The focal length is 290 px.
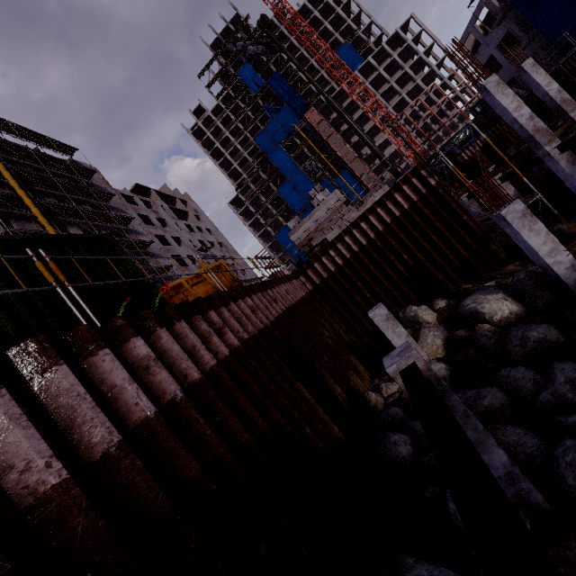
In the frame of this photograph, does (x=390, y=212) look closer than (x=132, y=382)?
No

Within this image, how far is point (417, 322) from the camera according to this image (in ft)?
38.8

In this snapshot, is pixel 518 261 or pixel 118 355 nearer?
pixel 118 355

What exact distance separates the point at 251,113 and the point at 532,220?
278 ft

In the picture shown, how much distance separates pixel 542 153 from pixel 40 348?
18.1 meters

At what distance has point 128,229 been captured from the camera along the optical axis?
37.0 m

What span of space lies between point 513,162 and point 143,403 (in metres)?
25.7

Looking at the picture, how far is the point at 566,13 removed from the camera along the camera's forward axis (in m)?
25.8

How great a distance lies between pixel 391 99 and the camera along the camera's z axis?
232 feet

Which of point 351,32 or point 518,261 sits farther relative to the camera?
point 351,32

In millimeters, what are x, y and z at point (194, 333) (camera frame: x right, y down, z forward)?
(-1592, 777, 4922)

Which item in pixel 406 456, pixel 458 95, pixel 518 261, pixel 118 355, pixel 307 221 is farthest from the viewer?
pixel 458 95

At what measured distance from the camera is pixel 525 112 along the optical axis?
40.9ft

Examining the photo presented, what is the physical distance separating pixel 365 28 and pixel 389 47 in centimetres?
809

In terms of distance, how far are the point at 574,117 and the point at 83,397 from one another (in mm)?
24815

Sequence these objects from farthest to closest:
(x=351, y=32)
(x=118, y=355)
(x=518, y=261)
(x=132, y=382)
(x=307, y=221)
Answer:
(x=351, y=32), (x=307, y=221), (x=518, y=261), (x=118, y=355), (x=132, y=382)

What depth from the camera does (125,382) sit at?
309 centimetres

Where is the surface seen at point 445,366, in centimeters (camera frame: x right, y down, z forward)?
(488, 245, 895)

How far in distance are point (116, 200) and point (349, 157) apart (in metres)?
50.7

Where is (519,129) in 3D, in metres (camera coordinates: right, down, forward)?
(10.31, -7.07, 12.81)

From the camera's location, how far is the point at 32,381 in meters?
2.54

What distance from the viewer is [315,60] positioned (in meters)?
74.4

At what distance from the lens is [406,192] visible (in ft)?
44.2
